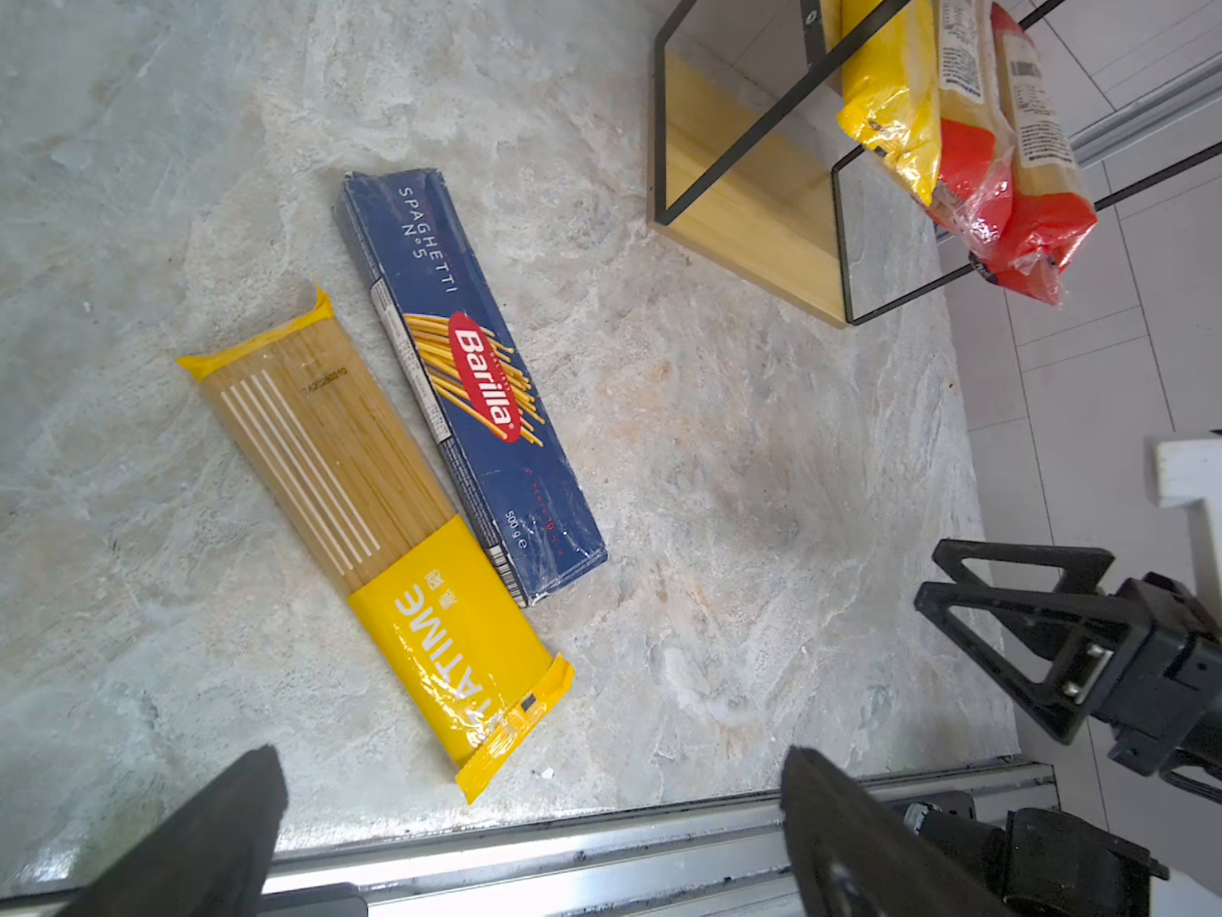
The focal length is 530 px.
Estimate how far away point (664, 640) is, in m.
0.41
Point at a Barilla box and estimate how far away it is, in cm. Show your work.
Pixel: (459, 356)
Endpoints: (380, 176), (562, 587)
Span in the image = sqrt((562 - 380)^2 + (587 - 176)^2) = 449 px
Physical span ≈ 26.4 cm
Distance = focal length * physical span / span in the image = 530 * 26.4 / 449 = 31.2 cm
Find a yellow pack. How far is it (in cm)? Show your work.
Pixel: (315, 426)
Endpoints: (258, 336), (523, 739)
Span in the image = sqrt((523 - 258)^2 + (739 - 336)^2) = 482 px
Physical span ≈ 25.6 cm
Distance = focal length * physical span / span in the image = 530 * 25.6 / 482 = 28.1 cm
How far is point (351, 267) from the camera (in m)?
0.34
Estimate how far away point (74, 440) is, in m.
0.26
